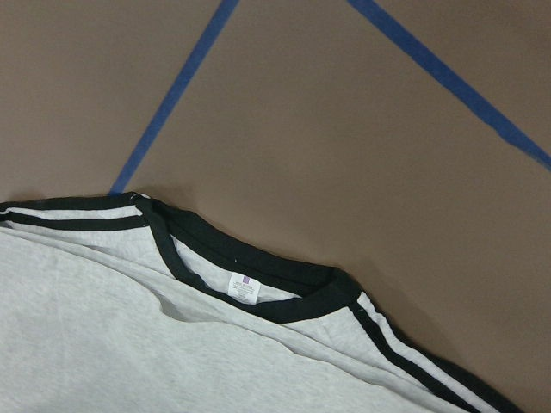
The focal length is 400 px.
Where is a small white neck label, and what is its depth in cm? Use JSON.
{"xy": [244, 288], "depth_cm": 32.3}
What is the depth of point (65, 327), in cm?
39.7
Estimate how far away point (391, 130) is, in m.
0.26
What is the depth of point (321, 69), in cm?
26.1
